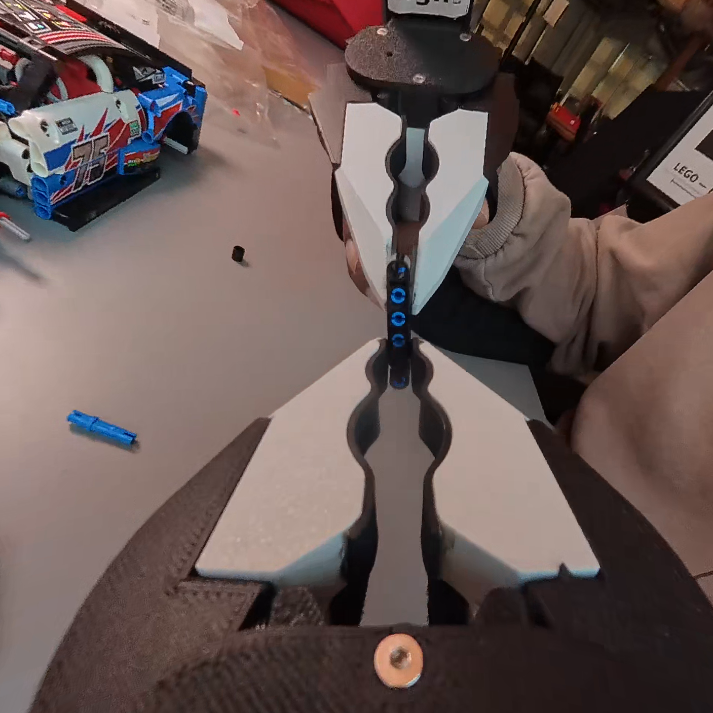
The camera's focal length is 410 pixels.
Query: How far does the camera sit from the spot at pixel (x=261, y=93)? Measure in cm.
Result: 47.9
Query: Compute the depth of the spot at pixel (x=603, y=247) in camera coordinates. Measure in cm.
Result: 35.8
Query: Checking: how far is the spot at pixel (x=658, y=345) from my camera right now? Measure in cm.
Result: 27.5
